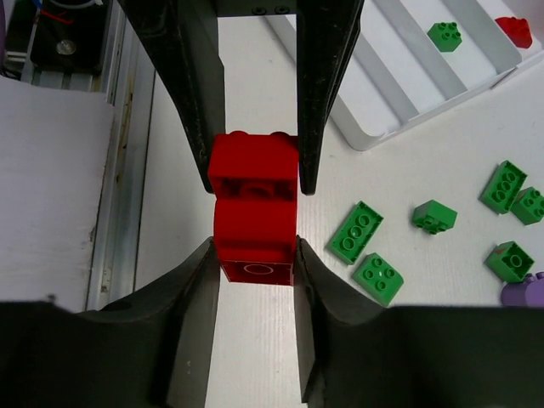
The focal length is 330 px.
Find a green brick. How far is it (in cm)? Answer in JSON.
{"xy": [503, 187], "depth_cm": 39.9}
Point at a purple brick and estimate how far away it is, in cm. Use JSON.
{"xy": [525, 293], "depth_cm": 34.0}
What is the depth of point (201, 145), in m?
0.124
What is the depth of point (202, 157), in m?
0.127
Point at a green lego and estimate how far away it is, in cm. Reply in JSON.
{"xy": [375, 274], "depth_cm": 33.3}
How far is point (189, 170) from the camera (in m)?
0.354
